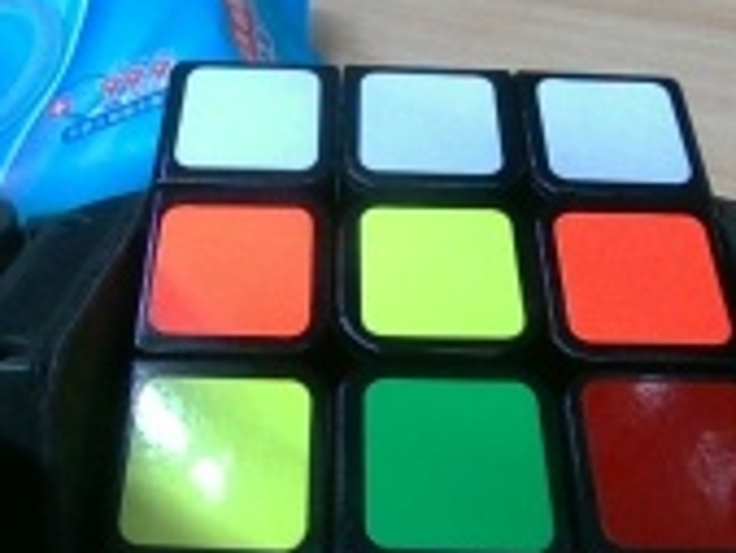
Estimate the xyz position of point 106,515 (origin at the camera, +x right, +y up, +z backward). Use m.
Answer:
(-0.021, -0.019, -0.077)

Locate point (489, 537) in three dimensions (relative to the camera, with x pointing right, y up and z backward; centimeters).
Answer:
(1.0, -2.1, -7.8)

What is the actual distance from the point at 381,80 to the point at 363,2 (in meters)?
0.257

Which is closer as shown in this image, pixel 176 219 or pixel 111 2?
pixel 176 219

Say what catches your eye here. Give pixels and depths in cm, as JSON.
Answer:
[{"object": "puzzle cube", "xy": [446, 354], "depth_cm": 8.6}]

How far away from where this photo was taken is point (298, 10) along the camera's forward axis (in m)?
0.315

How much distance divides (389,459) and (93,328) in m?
0.027

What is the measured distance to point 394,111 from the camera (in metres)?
0.101

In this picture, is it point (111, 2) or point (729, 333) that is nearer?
point (729, 333)

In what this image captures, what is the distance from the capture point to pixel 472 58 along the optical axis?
12.10 inches

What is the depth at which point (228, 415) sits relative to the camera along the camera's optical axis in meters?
0.082

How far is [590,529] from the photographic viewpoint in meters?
0.078

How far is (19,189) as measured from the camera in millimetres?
241

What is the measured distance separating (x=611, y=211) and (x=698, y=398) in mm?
20

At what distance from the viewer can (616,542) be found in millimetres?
78

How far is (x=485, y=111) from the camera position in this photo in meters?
0.102
